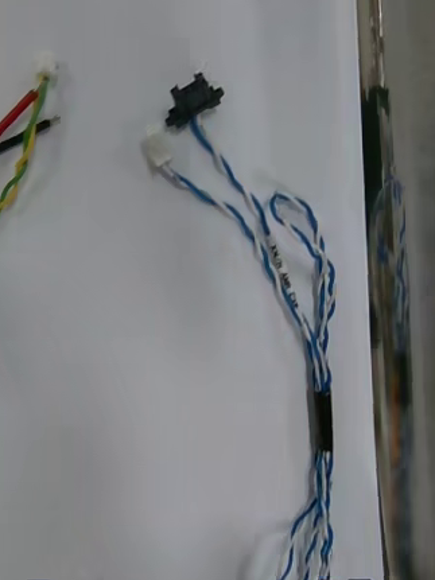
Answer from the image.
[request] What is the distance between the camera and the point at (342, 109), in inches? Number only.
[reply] 6
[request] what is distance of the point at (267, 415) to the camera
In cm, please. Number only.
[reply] 15
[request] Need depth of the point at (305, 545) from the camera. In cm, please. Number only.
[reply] 16
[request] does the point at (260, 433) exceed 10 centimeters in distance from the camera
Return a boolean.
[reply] True
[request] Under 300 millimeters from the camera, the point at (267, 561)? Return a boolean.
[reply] True
